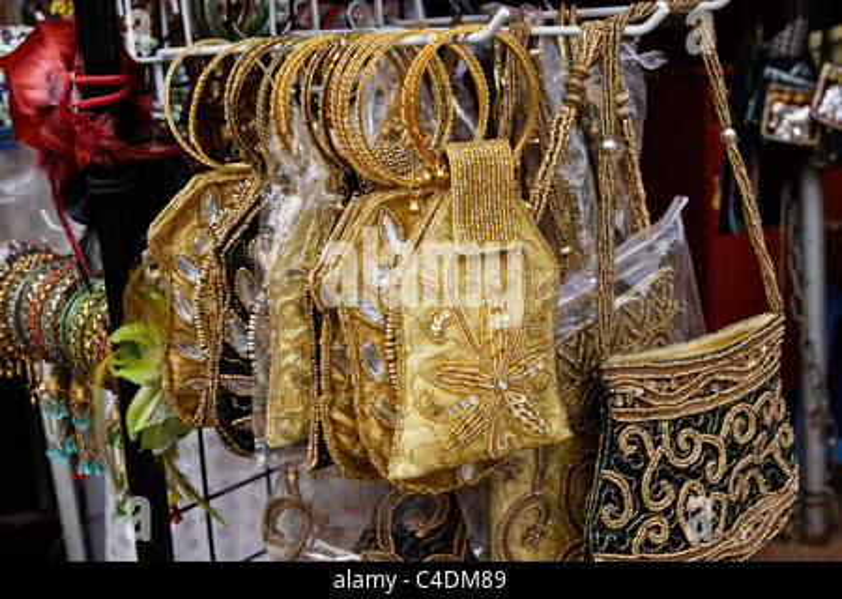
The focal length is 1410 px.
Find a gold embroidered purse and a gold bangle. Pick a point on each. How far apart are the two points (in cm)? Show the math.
Gold embroidered purse: at (356, 276), depth ≈ 86.5 cm
Gold bangle: at (199, 96), depth ≈ 97.1 cm
Gap across the image ≈ 16.9 cm
Depth gap = 97.1 − 86.5 = 10.6 cm
Straight-line distance = √(gap across the image² + depth gap²) = √(16.9² + 10.6²) = 19.9 cm
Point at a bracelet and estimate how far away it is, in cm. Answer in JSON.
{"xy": [55, 311], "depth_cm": 116.3}
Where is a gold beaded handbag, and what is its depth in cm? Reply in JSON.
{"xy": [691, 412], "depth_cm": 91.5}
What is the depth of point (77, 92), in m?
1.043
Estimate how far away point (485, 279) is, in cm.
86.2
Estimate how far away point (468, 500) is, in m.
1.009
